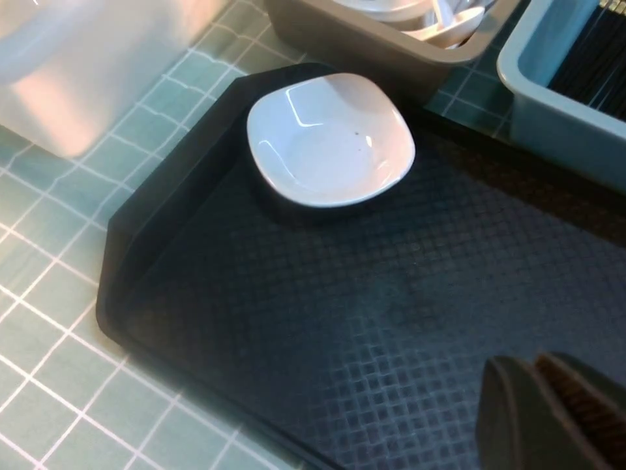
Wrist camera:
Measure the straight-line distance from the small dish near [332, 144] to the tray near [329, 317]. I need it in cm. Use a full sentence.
Going straight from the small dish near [332, 144] to the tray near [329, 317] covers 15.4 cm.
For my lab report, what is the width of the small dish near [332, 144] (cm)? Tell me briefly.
Edge to edge, the small dish near [332, 144] spans 12.6 cm.
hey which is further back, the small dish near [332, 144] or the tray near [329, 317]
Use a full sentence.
Of the small dish near [332, 144] and the tray near [329, 317], the one farther from the camera is the small dish.
